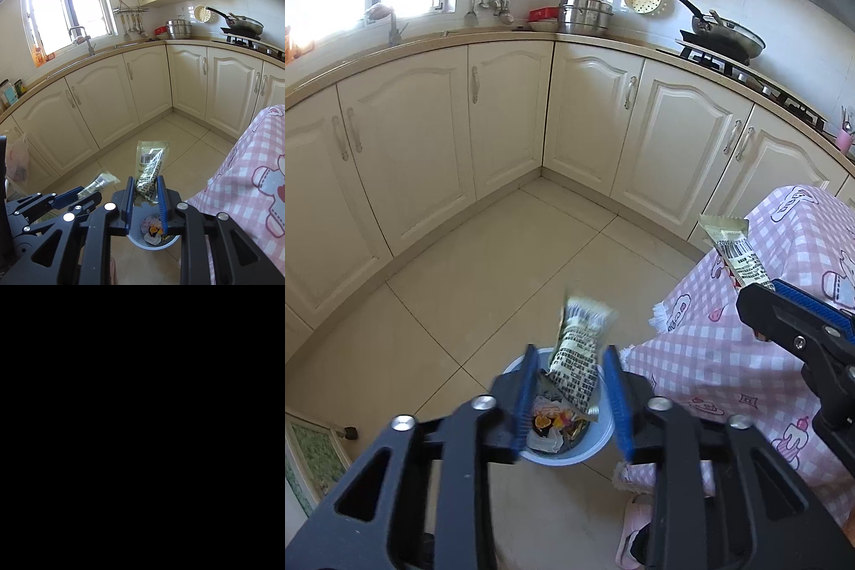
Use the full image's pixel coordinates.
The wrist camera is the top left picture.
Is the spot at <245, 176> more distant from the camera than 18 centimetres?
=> no
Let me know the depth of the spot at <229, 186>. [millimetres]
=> 145 millimetres
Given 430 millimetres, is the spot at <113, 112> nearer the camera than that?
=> no
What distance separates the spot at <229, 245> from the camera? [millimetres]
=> 38 millimetres
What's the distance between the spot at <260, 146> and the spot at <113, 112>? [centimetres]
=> 98.5 centimetres
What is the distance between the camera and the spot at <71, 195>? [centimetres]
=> 15.2 centimetres
